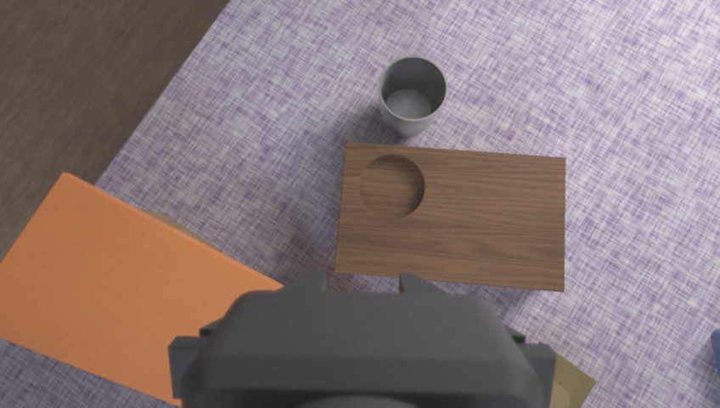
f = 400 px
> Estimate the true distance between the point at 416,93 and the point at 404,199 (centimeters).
9.1 cm.
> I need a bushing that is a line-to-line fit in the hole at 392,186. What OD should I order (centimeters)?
4.5 cm.
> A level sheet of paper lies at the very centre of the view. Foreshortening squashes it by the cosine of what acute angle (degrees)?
8°.
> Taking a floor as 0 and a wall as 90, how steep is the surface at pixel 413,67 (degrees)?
87°.
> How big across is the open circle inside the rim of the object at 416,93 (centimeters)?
4.4 cm.
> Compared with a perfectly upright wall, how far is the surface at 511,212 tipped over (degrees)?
90°.
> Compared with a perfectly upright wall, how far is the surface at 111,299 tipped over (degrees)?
67°.
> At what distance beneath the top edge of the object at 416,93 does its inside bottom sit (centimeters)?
4.3 cm.
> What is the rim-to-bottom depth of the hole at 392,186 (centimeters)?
0.6 cm.
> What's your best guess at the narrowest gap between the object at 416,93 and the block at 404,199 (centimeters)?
1.3 cm.
